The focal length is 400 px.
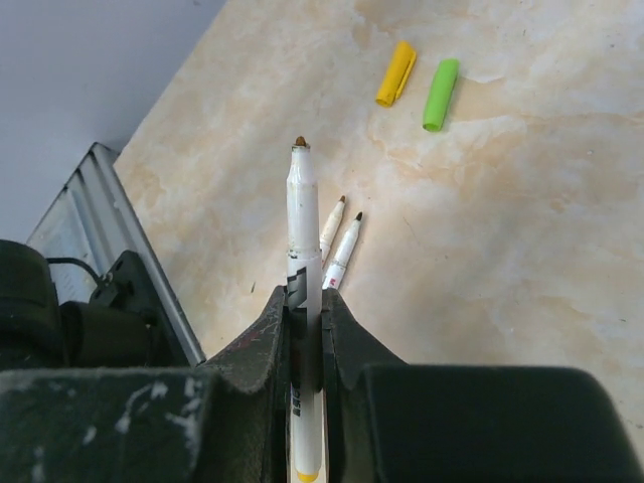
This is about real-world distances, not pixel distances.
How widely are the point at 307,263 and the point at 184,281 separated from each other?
233 millimetres

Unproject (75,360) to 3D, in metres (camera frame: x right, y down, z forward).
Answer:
(-0.156, 0.073, 0.247)

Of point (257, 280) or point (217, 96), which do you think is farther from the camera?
point (217, 96)

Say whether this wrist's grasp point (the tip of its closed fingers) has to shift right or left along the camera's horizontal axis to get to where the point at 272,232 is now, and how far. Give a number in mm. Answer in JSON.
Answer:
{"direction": "left", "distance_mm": 32}

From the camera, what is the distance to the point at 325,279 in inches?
9.20

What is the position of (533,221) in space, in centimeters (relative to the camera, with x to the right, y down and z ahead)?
(10.2, -1.1, 18.8)

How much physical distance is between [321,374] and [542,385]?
98 millimetres

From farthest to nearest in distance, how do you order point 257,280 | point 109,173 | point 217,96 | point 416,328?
point 109,173 > point 217,96 > point 257,280 > point 416,328

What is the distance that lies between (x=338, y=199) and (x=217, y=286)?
0.12 m

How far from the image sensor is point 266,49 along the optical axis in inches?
13.84

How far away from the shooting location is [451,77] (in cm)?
22.7

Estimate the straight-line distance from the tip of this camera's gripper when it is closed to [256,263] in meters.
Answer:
0.14

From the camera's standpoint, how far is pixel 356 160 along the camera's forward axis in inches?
10.16

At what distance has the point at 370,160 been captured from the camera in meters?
0.25

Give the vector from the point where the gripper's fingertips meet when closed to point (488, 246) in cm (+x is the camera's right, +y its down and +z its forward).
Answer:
(8.7, -1.9, 4.8)

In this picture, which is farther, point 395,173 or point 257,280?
point 257,280

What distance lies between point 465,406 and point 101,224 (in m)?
0.47

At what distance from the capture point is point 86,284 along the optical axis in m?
0.41

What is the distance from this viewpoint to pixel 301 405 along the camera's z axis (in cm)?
12.5

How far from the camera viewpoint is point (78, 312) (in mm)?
266

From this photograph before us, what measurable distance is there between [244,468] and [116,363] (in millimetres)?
256

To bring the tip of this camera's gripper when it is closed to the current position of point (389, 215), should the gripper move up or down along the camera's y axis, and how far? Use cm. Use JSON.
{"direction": "up", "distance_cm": 3.7}

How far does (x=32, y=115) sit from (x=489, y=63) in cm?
48.1

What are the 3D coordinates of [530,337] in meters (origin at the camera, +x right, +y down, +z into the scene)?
(0.093, 0.042, 0.175)

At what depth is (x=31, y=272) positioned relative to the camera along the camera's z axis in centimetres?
23.4

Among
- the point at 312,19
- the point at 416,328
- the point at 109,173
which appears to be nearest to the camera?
the point at 416,328

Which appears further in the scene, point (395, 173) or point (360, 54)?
point (360, 54)
